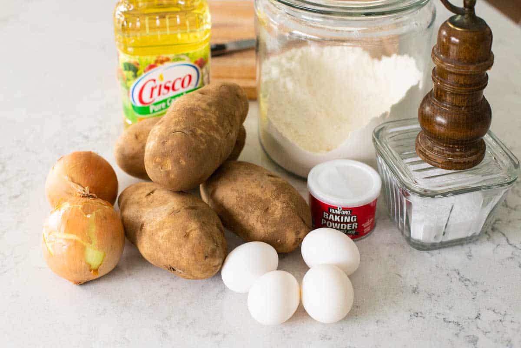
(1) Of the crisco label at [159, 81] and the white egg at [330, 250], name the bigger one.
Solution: In real life, the crisco label.
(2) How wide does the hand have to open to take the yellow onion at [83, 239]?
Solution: Roughly 7.9 cm.
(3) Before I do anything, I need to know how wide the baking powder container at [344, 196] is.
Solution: The baking powder container at [344, 196]: about 7.6 cm.
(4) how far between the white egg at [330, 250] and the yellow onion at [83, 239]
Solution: That's roughly 22.8 cm.
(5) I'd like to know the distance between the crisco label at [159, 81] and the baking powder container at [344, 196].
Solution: Estimated: 25.0 cm.
